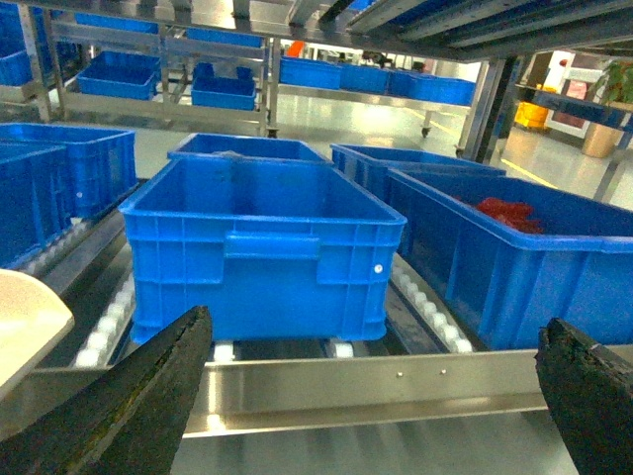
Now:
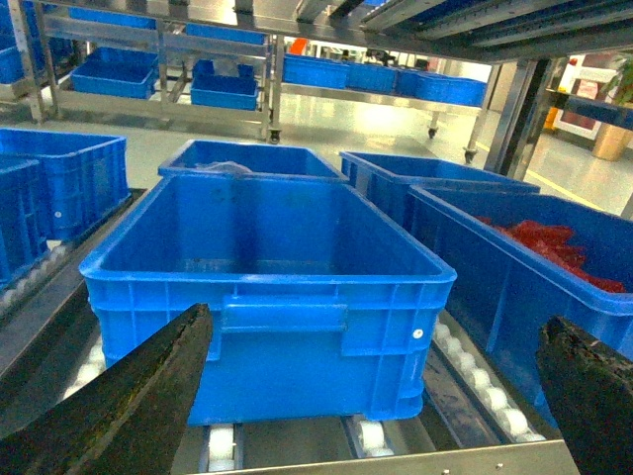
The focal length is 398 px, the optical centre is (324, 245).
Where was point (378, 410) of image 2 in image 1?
[348, 331]
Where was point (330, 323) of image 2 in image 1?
[307, 252]
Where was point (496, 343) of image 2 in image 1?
[453, 292]
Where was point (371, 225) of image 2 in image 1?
[349, 195]
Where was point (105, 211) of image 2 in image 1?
[117, 196]
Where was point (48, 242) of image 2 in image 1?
[72, 219]
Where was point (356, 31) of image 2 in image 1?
[343, 33]
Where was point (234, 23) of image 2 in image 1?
[233, 27]
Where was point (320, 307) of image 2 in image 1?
[299, 239]
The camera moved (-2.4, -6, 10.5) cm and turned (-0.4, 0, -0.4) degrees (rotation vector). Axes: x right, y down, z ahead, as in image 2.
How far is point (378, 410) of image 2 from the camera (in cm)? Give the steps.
Same point in image 1: (348, 331)
Lens distortion: small
Corrected for the turn = (348, 331) rotated by (0.4, 0, 0.4) degrees = (347, 328)
Shift in y = 328 - 410 = -82 px
Pixels from centre = 328 - 245 = 83 px
Depth = (focal length * move down - pixels from centre * move ahead) / shift = (398 * (-6) - 83 * 10.5) / (-82) = (-2388 - 871.5) / (-82) = -3259.5 / (-82) = 39.8 cm
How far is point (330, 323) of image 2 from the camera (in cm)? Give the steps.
Same point in image 1: (307, 252)
Lens distortion: small
Corrected for the turn = (307, 252) rotated by (0.4, 0, 0.4) degrees = (307, 249)
Shift in y = 249 - 323 = -74 px
Pixels from centre = 249 - 245 = 4 px
Depth = (focal length * move down - pixels from centre * move ahead) / shift = (398 * (-6) - 4 * 10.5) / (-74) = (-2388 - 42) / (-74) = -2430 / (-74) = 32.8 cm
